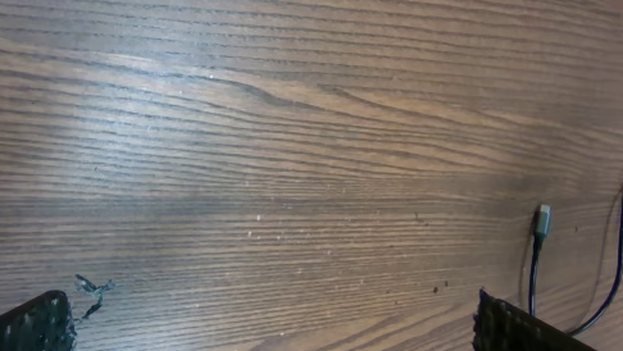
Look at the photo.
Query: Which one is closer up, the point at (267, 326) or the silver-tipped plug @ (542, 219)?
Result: the point at (267, 326)
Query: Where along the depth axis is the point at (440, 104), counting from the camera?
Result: 12.9 inches
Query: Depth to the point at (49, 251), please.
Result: 7.7 inches
